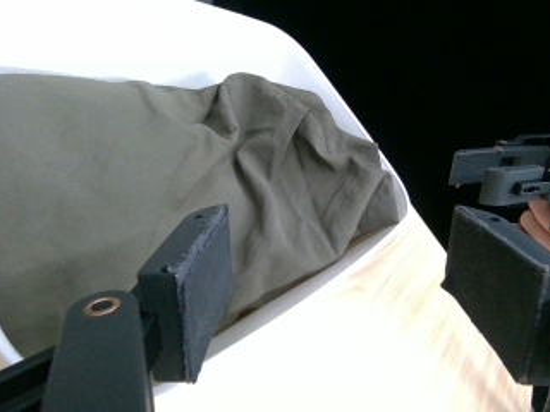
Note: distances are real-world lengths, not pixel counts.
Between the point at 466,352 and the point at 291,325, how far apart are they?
0.795ft

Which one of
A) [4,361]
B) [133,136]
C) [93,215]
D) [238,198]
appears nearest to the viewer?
[4,361]

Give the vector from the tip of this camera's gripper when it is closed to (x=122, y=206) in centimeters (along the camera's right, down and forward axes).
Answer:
(-8.1, -0.7, 4.6)

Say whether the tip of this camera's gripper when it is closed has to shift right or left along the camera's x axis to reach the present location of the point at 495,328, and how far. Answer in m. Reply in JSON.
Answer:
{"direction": "right", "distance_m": 0.029}

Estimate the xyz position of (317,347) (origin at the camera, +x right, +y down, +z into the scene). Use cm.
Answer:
(3.2, 10.7, 28.1)

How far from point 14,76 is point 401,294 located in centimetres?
35.7

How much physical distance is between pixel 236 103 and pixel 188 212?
10.4 centimetres

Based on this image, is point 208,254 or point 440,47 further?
point 440,47

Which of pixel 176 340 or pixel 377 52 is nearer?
pixel 176 340

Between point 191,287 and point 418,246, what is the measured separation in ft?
1.44

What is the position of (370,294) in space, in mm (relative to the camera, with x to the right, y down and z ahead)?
(92, 85, 352)

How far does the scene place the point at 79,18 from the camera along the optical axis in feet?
0.72

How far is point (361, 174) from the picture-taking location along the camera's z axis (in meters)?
0.25

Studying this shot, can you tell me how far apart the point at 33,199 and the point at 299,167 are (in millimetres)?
170

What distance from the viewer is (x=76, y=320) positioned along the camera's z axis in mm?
63

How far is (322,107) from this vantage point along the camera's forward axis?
0.26 m

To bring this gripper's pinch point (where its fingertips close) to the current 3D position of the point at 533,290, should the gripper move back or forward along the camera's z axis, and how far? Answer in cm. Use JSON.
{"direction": "back", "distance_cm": 4.6}

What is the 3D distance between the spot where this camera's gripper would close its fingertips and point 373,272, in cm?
28.2

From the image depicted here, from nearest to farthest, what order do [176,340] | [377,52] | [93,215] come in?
[176,340], [93,215], [377,52]

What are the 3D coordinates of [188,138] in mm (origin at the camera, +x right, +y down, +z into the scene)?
(-46, -36, 203)

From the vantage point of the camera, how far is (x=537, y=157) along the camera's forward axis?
0.27m

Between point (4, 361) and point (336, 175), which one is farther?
point (336, 175)

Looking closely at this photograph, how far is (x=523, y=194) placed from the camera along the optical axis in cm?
23.0

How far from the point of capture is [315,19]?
127.5 cm

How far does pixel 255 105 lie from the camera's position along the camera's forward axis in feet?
0.91

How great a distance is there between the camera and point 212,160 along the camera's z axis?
21.8 centimetres
